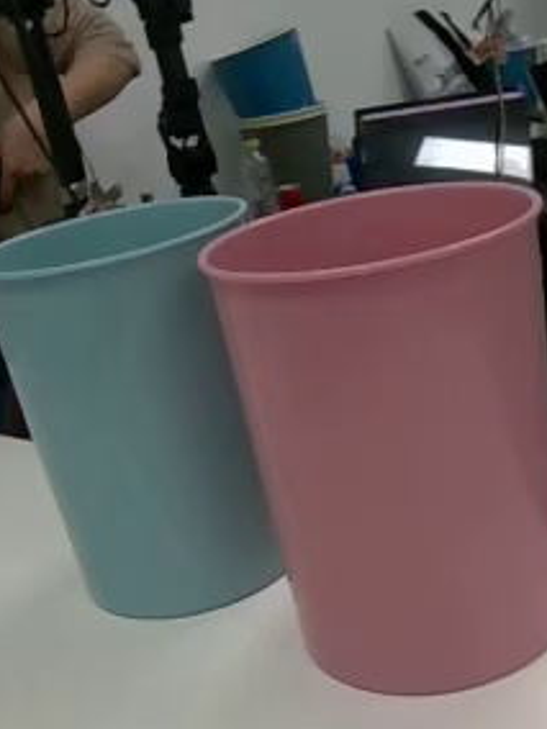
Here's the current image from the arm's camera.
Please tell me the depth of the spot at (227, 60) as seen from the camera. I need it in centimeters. 222.8 centimeters or so.
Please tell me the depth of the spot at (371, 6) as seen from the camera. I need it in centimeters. 267.1 centimeters or so.
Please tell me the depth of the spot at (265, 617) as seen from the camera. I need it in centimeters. 57.9 centimeters or so.
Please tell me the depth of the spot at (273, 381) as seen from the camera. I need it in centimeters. 44.8 centimeters or so.
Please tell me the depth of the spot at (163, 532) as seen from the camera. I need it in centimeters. 57.9 centimeters or so.
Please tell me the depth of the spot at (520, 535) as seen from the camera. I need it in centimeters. 46.3 centimeters or so.
